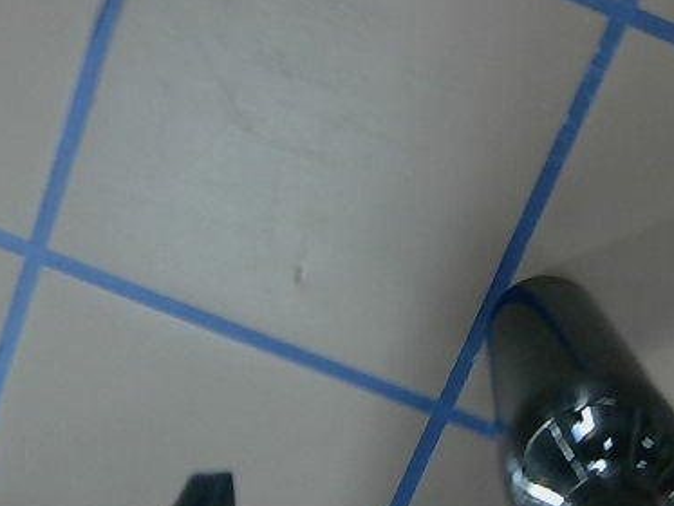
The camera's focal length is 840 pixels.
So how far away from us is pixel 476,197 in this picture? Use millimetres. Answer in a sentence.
The camera is separated from pixel 476,197 by 436 millimetres.
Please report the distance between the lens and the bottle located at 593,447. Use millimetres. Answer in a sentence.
The bottle located at 593,447 is at a depth of 296 millimetres.
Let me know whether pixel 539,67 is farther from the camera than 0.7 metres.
No.
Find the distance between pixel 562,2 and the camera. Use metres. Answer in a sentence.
Seen from the camera, pixel 562,2 lies at a depth of 0.400 metres.
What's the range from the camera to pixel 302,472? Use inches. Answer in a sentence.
Relative to the camera, pixel 302,472 sits at a depth of 19.6 inches.
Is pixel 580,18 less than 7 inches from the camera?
No.
